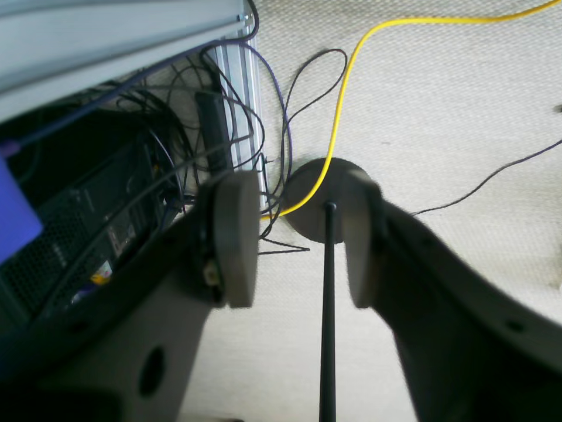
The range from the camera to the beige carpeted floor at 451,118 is 61.2 centimetres.
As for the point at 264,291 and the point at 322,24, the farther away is the point at 264,291.
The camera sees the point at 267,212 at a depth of 78.2 centimetres.
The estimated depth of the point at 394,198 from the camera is 73.0 centimetres.
